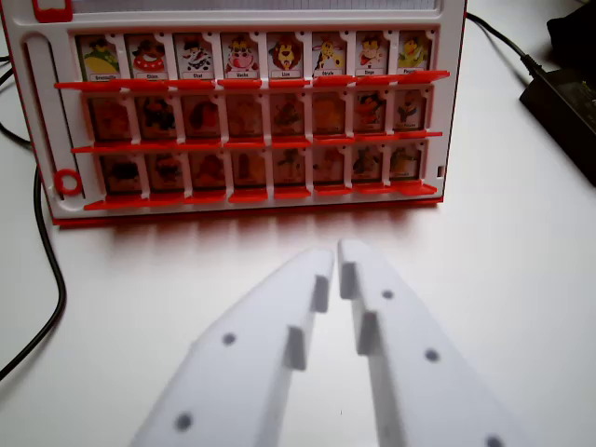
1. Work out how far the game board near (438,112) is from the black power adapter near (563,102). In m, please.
0.156 metres.
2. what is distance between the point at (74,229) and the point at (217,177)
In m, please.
0.117 metres.
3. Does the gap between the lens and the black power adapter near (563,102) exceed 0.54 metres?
No.
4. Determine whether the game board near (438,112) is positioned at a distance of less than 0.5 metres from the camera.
Yes.
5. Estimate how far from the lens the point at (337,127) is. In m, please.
0.249 metres.
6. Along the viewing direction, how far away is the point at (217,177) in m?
0.254 metres.
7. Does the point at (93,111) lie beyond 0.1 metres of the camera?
Yes.
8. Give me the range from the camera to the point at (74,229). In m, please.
0.250 metres.
